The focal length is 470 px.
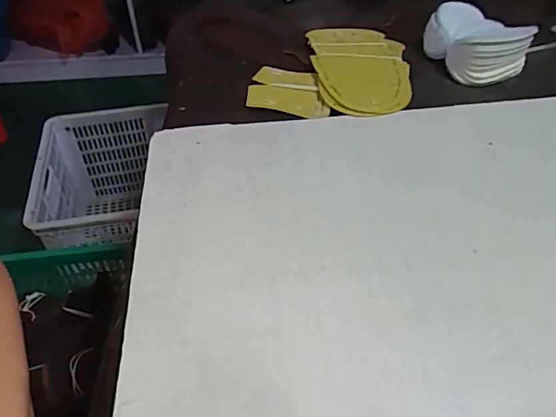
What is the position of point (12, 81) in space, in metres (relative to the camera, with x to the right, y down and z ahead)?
(-1.215, -0.581, 2.133)

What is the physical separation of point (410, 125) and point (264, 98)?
0.475 ft

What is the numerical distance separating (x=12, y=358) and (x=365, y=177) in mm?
273

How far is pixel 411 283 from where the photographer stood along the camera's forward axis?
310mm

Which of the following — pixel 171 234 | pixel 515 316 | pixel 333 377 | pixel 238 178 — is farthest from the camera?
pixel 238 178

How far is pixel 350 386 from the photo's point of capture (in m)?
0.260

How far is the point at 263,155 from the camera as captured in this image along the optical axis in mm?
407

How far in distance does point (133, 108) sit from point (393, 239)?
1128 millimetres

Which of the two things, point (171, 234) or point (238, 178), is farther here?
point (238, 178)

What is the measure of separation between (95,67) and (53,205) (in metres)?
1.118

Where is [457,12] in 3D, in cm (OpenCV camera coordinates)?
(20.7, -22.6, 53.8)

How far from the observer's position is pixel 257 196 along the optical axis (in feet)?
1.195

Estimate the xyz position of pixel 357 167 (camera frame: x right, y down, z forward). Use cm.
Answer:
(6.7, -3.5, 39.4)

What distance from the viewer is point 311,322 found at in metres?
0.288

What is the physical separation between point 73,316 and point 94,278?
0.087 m

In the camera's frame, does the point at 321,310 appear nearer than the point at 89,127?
Yes

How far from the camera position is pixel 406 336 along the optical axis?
28.2 centimetres

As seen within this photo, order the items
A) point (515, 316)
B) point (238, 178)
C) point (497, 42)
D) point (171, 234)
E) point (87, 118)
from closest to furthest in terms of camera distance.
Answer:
point (515, 316) → point (171, 234) → point (238, 178) → point (497, 42) → point (87, 118)

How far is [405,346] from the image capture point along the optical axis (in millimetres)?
277

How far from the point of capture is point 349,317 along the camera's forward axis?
11.44 inches

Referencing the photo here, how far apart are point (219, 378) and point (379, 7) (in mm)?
636

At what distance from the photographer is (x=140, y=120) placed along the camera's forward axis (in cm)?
133.5

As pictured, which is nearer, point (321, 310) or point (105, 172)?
point (321, 310)
